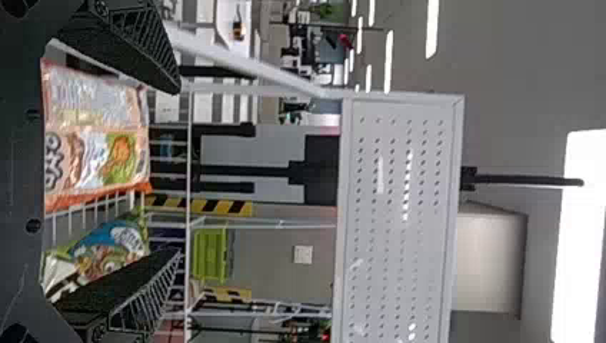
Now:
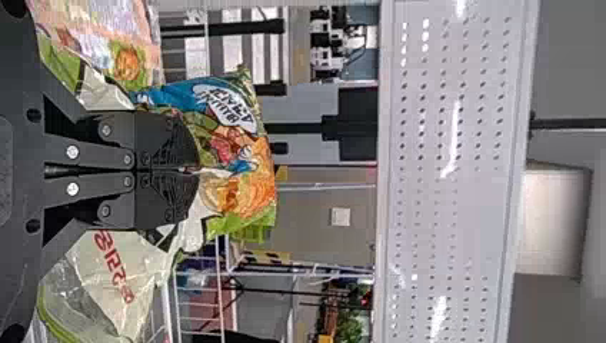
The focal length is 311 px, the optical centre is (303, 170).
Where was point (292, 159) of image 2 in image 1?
[257, 198]
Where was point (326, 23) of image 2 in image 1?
[296, 59]
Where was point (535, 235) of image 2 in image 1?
[481, 274]
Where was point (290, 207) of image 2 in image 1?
[254, 245]
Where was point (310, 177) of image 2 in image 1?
[275, 214]
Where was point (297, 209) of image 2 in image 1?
[261, 246]
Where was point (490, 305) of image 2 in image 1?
out of view
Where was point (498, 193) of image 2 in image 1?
[435, 262]
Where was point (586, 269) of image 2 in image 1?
[525, 307]
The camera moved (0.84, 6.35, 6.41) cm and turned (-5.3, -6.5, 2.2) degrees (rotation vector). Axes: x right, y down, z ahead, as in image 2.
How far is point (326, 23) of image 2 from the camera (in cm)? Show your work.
Match in image 1: (296, 59)
Lens distortion: small
With the camera's turn undone = (296, 59) rotated by (5.3, 6.5, -2.2) degrees = (327, 25)
Parallax in y = 25 − 23 = 2 px, too small to triangulate
Estimated depth ≈ 913.9 cm
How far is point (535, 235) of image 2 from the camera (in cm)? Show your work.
Match in image 1: (481, 274)
Lens distortion: small
With the camera's turn undone = (481, 274) rotated by (5.3, 6.5, -2.2) degrees = (529, 242)
Parallax in y = 242 − 235 = 7 px, too small to triangulate
Estimated depth ≈ 198.9 cm
